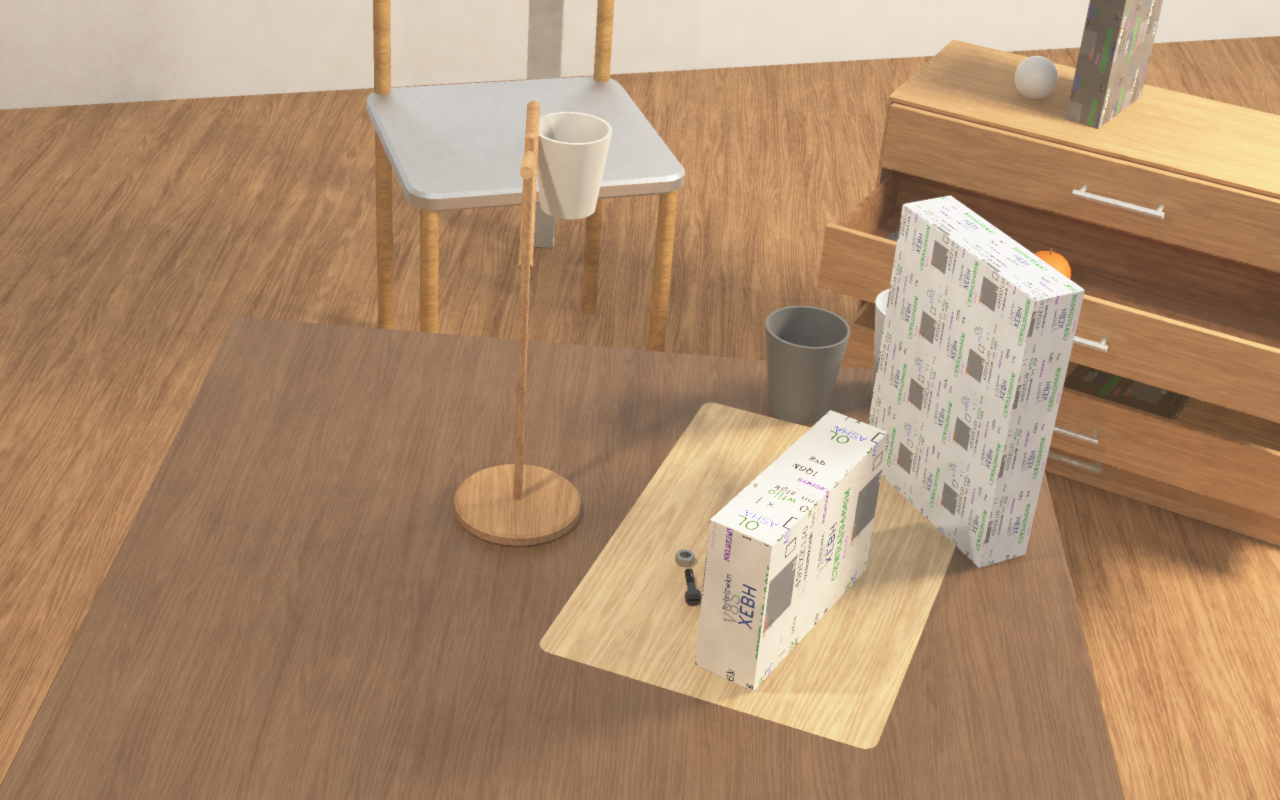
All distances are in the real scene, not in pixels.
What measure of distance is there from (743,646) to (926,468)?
1.088ft

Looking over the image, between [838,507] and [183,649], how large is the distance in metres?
0.573

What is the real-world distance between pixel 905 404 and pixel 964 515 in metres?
0.127

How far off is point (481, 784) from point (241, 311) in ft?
6.497

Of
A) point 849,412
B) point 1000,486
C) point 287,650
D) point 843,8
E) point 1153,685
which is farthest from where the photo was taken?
point 843,8

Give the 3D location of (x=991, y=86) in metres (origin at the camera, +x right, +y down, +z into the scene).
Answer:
(0.563, -0.502, 2.848)

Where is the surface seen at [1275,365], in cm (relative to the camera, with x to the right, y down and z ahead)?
(86.7, -4.7, 242.8)

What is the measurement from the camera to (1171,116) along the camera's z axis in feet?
9.152

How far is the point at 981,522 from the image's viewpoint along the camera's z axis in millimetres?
1665

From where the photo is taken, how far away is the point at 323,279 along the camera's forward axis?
335.2cm

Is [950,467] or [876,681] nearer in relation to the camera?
[876,681]

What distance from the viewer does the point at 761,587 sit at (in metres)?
1.457

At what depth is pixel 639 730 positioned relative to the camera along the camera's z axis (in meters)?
1.466

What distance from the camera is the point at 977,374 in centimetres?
162.4

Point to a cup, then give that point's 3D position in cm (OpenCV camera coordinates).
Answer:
[571, 163], at (-6.5, -22.3, 167.7)

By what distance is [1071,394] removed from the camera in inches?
107.80

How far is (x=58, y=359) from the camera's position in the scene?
3.053 meters

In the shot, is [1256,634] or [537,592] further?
[1256,634]
